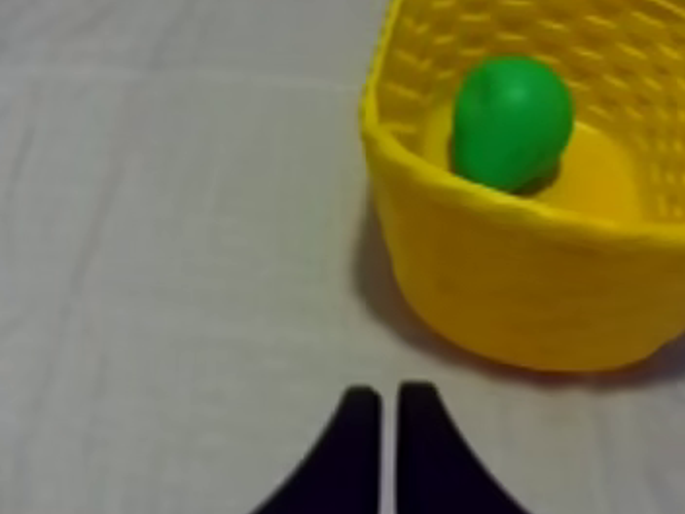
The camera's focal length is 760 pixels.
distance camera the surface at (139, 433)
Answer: Around 28.1 cm
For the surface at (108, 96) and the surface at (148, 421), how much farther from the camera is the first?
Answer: Around 13.1 cm
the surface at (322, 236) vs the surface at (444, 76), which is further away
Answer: The surface at (444, 76)
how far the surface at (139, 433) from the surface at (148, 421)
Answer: Around 0.7 cm
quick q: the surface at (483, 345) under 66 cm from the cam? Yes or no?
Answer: Yes
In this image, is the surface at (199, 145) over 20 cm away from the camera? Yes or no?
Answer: Yes
